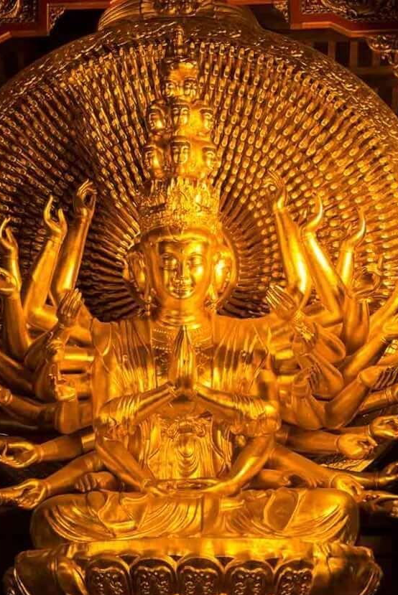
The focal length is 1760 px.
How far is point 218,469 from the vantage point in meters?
6.83

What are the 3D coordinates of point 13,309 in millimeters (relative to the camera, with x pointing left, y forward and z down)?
(732, 6908, 48)

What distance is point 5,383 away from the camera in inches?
276

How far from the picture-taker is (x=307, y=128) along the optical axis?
23.8 ft

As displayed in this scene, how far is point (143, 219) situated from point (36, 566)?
1.54m

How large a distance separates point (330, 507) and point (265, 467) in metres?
0.38

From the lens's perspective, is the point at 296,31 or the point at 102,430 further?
the point at 296,31

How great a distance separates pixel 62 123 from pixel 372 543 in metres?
2.65

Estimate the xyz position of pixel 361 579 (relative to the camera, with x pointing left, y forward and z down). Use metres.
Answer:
(-0.60, 6.47, 1.04)

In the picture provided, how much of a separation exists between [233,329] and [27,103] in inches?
49.9

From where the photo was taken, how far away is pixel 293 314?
702cm

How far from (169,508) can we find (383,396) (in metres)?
0.97

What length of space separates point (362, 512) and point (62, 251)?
7.65 ft

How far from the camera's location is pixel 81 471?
686 cm

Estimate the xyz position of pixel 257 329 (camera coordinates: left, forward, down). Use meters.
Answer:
(-0.24, 7.12, 0.13)

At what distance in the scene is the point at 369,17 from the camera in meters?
6.72

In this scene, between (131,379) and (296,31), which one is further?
(296,31)

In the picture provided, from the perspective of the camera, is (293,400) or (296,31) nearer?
(293,400)

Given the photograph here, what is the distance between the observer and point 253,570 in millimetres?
6322

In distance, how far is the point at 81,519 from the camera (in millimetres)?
6584

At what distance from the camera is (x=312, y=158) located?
7249 mm
